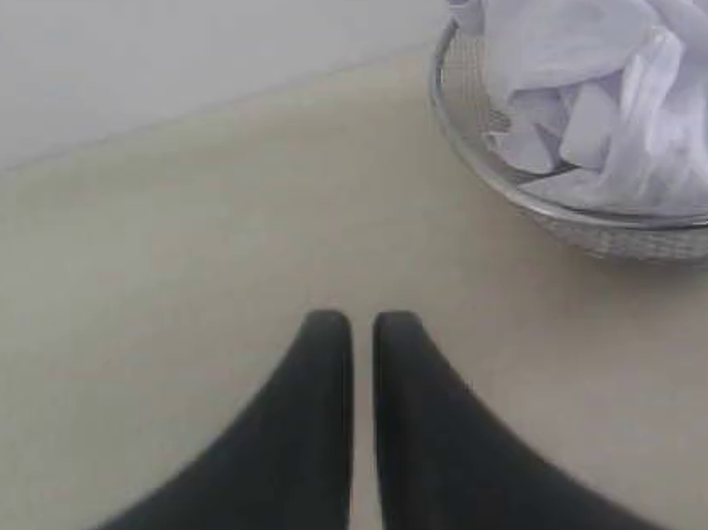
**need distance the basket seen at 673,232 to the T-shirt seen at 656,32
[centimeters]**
About 8.2 cm

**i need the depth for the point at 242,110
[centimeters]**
About 65.3 cm

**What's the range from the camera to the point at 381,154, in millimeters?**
About 542 mm

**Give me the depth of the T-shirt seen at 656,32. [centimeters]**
About 33.6 cm

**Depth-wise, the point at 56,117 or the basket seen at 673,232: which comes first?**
The basket seen at 673,232

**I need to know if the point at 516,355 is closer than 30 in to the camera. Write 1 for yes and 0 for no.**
1

